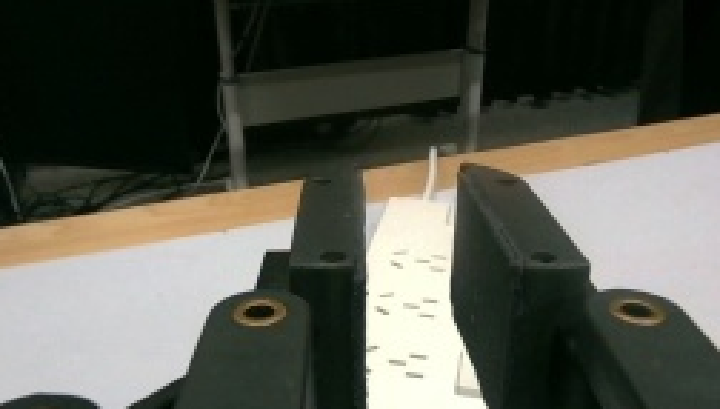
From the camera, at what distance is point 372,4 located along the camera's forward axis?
2167 mm

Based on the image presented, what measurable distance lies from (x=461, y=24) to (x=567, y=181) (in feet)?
6.221

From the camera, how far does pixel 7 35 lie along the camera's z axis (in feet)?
6.010

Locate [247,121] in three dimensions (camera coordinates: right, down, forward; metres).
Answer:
(-0.329, -0.240, 1.839)

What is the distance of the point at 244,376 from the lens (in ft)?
0.212

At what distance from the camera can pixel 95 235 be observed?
18.74 inches

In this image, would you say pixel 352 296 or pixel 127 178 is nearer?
pixel 352 296

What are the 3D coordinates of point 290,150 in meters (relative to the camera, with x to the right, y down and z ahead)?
(-0.248, -0.190, 2.236)

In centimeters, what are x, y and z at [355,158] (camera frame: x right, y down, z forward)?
(-1.4, -15.5, 216.7)

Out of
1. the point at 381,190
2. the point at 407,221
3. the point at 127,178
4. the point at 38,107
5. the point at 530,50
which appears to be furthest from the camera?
the point at 530,50

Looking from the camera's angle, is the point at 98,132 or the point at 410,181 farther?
the point at 98,132

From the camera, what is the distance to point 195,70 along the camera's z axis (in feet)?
6.609

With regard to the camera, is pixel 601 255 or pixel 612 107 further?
pixel 612 107

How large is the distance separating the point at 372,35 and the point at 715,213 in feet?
6.084

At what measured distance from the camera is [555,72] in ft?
8.654

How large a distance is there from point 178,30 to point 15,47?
466mm

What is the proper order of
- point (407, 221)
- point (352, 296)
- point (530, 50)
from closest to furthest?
1. point (352, 296)
2. point (407, 221)
3. point (530, 50)

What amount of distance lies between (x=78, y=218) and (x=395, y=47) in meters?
1.875

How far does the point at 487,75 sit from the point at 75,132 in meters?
1.558

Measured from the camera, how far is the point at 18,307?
14.44 inches

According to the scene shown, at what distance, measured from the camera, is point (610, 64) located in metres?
2.691

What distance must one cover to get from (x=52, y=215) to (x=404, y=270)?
1.775 meters

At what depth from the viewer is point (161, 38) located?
1.936 metres
